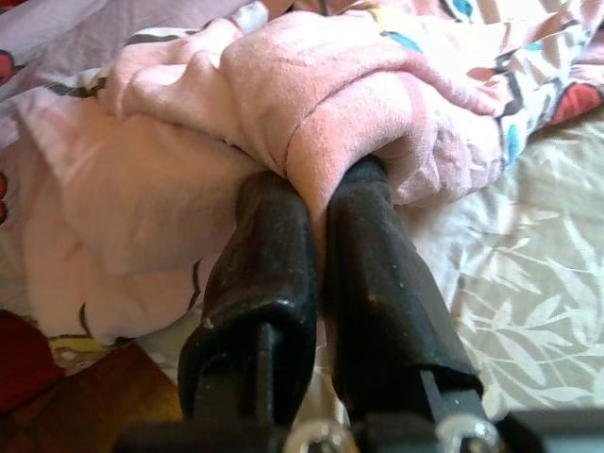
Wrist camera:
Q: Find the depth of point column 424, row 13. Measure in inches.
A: about 15.5in
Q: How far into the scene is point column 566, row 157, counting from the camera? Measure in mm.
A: about 363mm
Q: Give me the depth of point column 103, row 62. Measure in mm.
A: about 324mm
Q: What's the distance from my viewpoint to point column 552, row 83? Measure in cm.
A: about 33.1cm
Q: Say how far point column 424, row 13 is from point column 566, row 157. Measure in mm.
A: about 206mm
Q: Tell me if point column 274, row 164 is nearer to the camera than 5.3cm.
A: no
